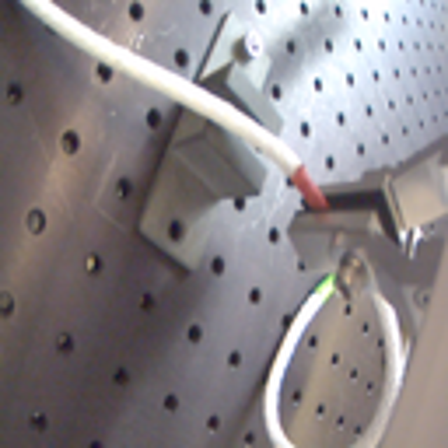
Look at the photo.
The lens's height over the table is 12.9 cm.
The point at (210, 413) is 0.0 cm above the table.
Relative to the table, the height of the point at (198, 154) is 1.6 cm.
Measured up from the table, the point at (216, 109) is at 3.4 cm.
